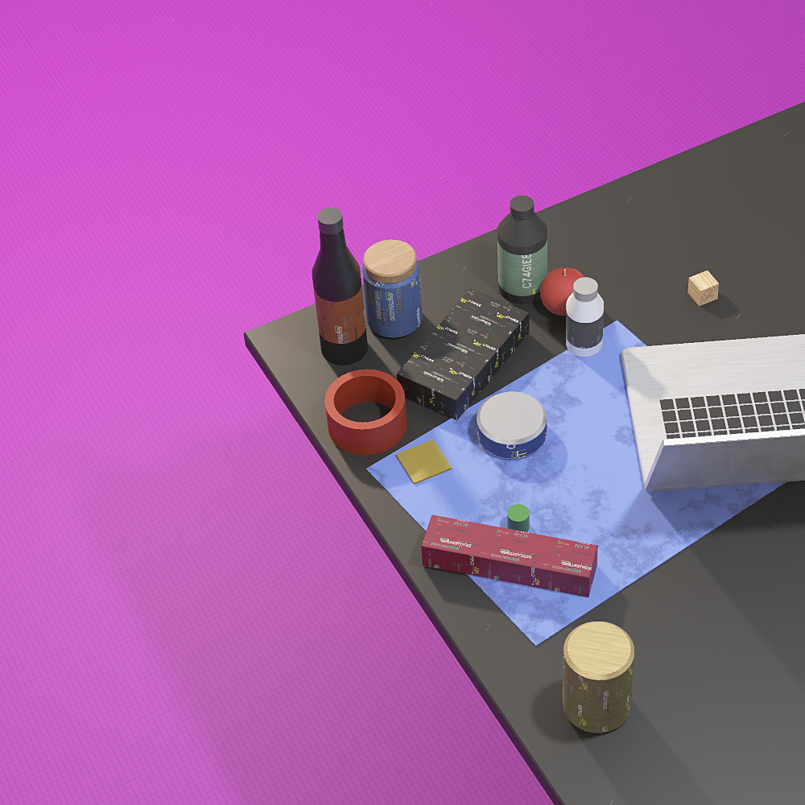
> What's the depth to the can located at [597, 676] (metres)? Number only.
2.01
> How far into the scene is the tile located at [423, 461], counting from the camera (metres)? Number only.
2.35
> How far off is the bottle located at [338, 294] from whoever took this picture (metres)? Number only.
2.37
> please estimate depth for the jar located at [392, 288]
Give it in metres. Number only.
2.42
